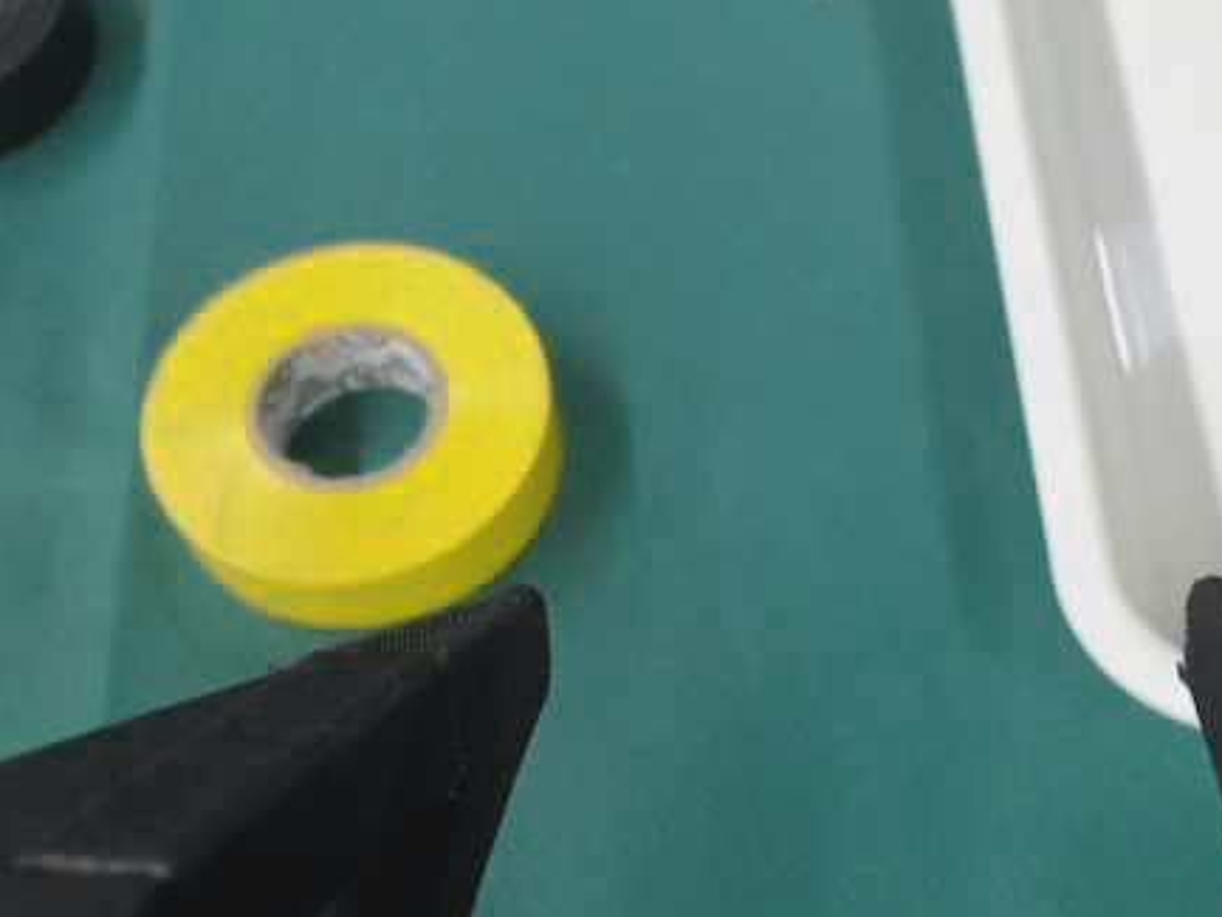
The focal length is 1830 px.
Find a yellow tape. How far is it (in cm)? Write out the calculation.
Location: (382, 545)
Edge pixels: (159, 500), (545, 372)
Apparent span = √((545 − 159)² + (500 − 372)²) = 407 px
Physical span ≈ 7.0 cm
Depth = focal length × physical span ÷ apparent span = 1830 × 7.0 ÷ 407 = 31.5 cm
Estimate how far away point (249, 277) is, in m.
0.34
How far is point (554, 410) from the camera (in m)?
0.34
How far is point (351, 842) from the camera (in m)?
0.11
